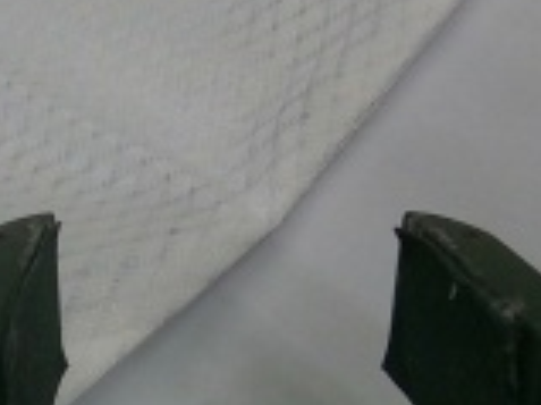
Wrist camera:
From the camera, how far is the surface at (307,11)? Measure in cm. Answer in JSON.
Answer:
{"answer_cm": 18.4}
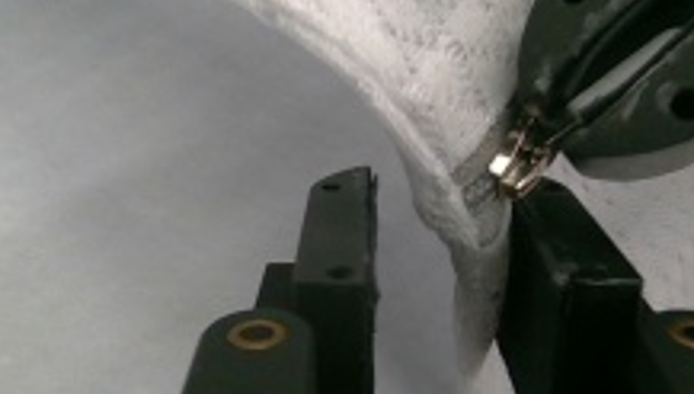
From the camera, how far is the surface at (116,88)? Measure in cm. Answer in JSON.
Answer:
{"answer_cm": 12.3}
